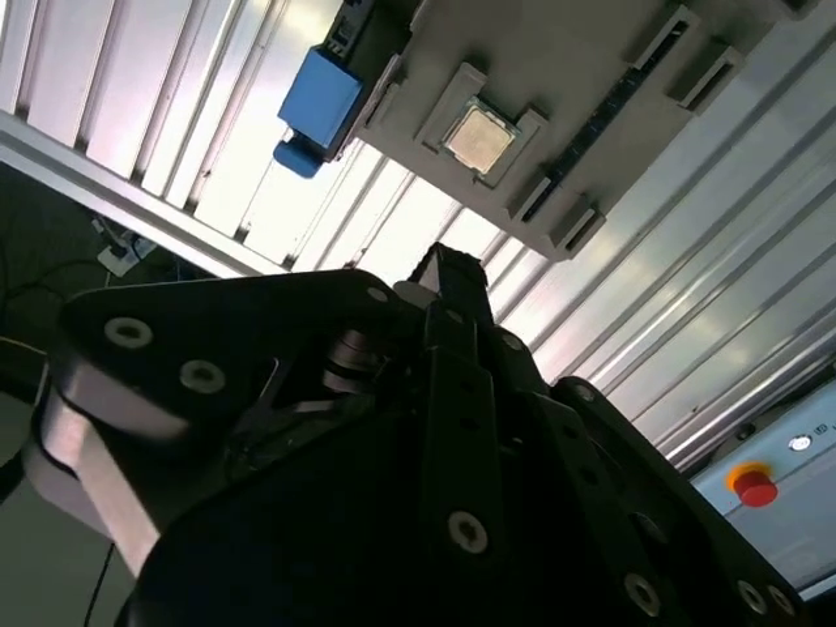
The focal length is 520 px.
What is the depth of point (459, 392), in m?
0.09
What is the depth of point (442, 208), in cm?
36.4
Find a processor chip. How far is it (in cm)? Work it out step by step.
Pixel: (480, 136)
Edge pixels: (461, 161), (495, 115)
Apparent span = sqrt((495 - 461)^2 + (161 - 115)^2) = 57 px
Real span ≈ 3.4 cm
Distance from the camera = focal length * real span / apparent span = 520 * 3.4 / 57 = 31.0 cm
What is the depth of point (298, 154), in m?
0.18
